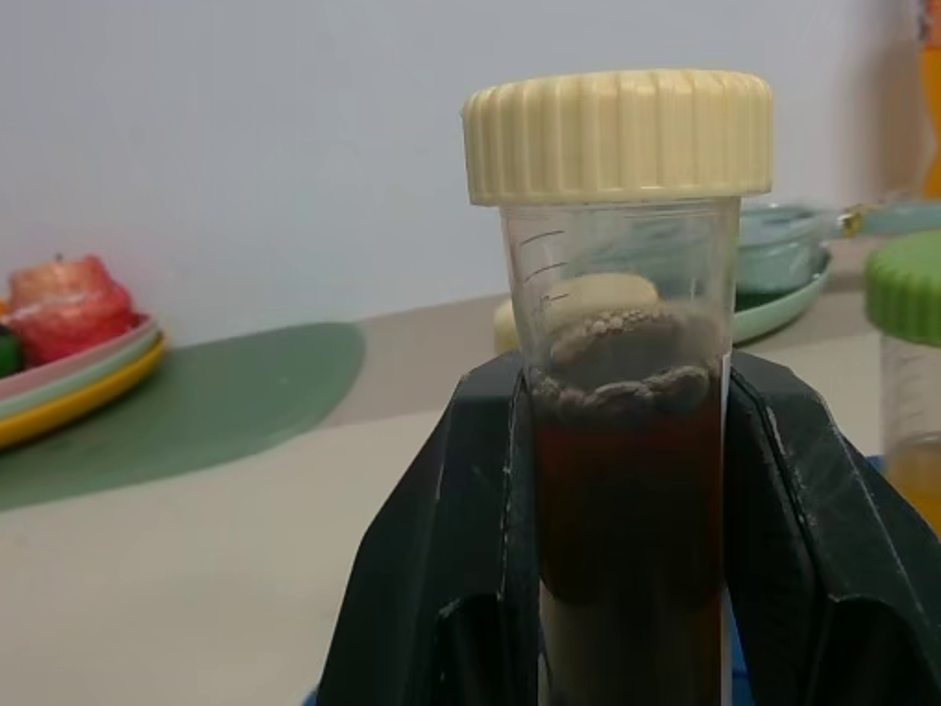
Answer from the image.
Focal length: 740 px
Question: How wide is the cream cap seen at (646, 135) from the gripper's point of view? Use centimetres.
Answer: Roughly 1.1 cm

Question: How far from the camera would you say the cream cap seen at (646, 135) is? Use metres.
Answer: Roughly 0.066 m

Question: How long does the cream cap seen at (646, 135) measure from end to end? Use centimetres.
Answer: Roughly 3.1 cm

